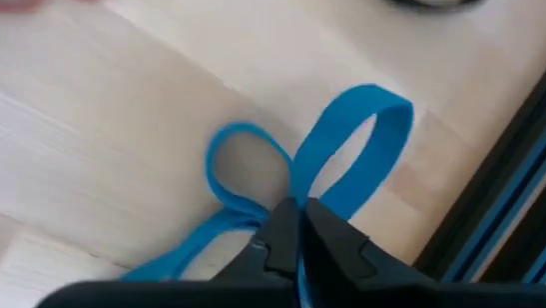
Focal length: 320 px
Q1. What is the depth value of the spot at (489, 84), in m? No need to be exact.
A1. About 0.17m.

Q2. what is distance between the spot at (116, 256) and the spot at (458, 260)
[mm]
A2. About 168mm.

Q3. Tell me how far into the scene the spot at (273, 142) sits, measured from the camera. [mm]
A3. About 147mm.

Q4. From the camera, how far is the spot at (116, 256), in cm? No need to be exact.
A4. About 15cm.

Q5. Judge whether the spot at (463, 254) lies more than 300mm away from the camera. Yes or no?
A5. No.

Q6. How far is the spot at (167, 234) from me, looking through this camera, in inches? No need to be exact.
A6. About 6in.

